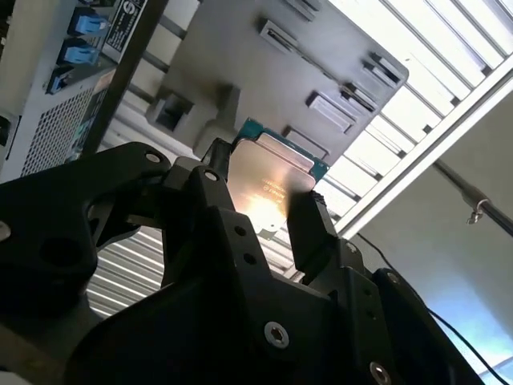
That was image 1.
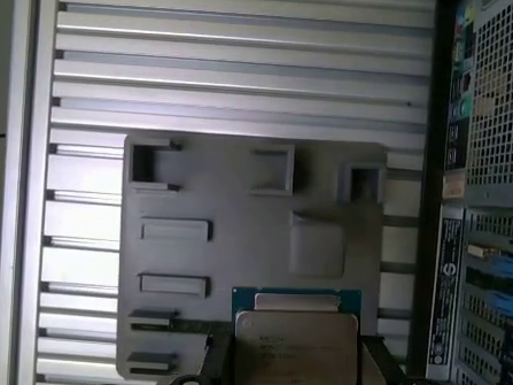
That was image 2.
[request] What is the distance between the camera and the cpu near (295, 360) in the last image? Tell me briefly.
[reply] Maybe 15.5 centimeters.
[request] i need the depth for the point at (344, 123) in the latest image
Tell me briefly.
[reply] Approximately 38.1 centimeters.
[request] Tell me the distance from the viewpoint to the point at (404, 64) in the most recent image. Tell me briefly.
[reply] It's roughly 38.0 centimeters from the lens.
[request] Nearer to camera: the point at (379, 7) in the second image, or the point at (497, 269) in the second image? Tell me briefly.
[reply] It looks like the point at (497, 269) in the second image is nearer.
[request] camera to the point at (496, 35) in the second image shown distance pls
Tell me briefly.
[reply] 29.4 centimeters from the camera.
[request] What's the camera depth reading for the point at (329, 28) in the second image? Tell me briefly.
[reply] Its depth is about 38.2 centimeters.
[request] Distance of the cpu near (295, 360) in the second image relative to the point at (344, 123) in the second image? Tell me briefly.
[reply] About 26.1 centimeters.
